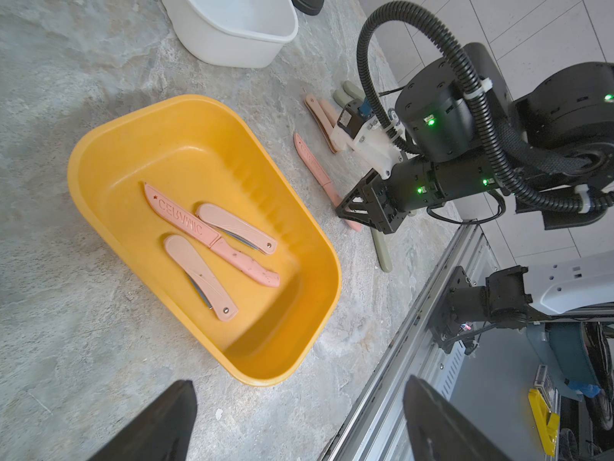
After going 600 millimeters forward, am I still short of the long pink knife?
No
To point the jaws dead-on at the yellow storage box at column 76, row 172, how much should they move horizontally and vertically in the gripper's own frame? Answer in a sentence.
To line the gripper up with the yellow storage box at column 76, row 172 in its own frame, it should move 153 millimeters left and 48 millimeters up.
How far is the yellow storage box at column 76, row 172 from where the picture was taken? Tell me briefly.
Around 175 millimeters.
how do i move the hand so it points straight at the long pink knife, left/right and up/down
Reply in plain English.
Needs 16 millimeters right and 8 millimeters up to point at the long pink knife.
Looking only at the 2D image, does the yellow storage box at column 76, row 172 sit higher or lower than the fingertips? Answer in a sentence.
In the 2D image, the yellow storage box at column 76, row 172 appears higher than the fingertips.
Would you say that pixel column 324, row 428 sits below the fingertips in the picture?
Yes.
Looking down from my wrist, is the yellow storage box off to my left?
Yes
